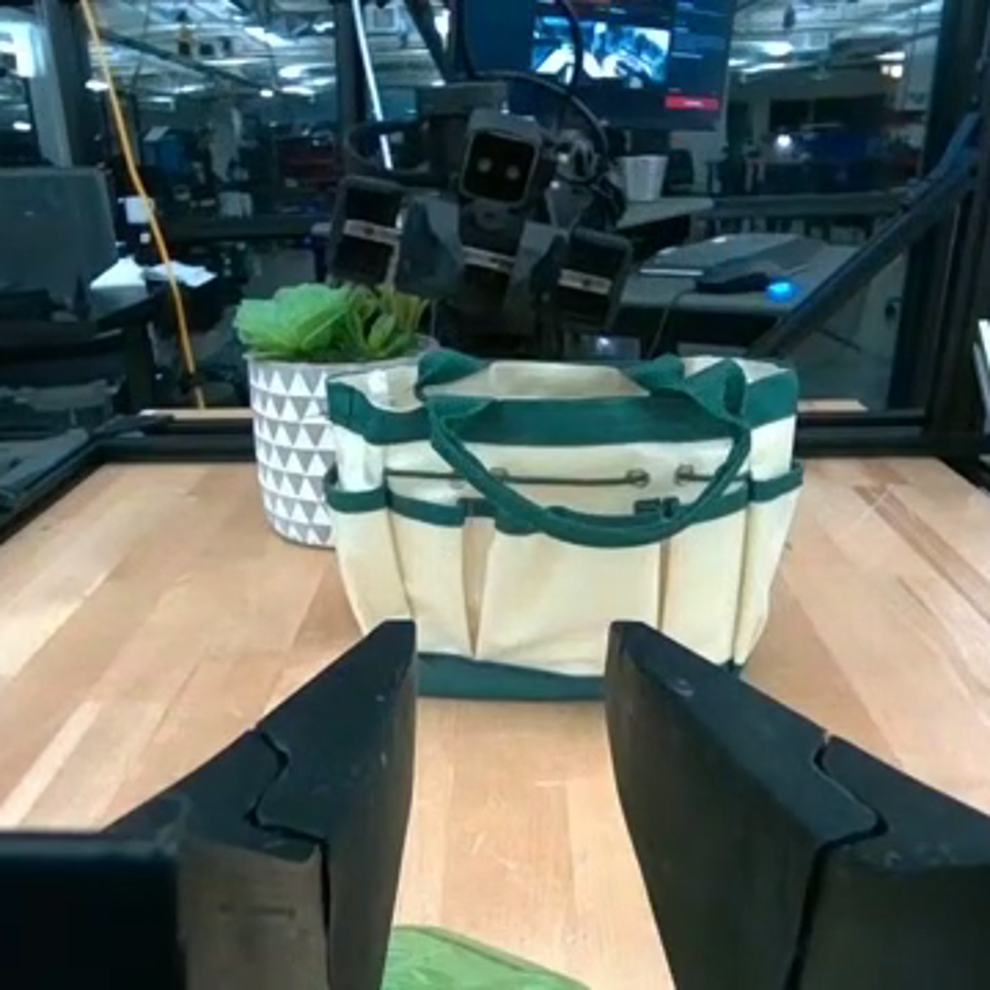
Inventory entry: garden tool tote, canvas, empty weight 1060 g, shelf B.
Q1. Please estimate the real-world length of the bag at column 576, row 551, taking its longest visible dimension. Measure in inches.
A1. 8.1 in

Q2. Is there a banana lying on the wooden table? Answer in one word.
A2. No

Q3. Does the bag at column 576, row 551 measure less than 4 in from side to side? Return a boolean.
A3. false

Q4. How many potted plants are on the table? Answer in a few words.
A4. One potted plant

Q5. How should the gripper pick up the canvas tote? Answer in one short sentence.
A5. Grasp it by its fabric handles and lift it straight up.

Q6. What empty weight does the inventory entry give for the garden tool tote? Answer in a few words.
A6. 1060 g

